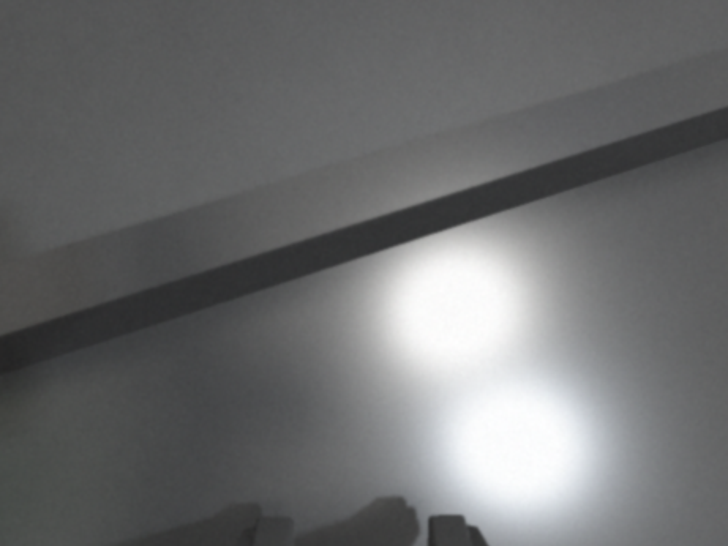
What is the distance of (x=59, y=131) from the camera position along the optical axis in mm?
117

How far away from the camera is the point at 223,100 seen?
0.401ft

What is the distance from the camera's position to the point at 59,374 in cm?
10.7

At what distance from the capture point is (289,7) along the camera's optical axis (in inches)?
5.00

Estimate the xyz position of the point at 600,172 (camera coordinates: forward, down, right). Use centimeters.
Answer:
(11.9, -1.7, 4.0)

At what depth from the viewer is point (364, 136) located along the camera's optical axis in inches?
4.92

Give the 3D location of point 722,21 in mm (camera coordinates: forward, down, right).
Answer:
(141, -50, 72)

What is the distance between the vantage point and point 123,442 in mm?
107

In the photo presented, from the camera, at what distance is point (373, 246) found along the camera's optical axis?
11.1 cm

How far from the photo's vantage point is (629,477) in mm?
119

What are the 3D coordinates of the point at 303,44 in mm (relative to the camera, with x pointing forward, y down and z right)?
(126, -41, -11)

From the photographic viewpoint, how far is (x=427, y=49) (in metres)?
0.130
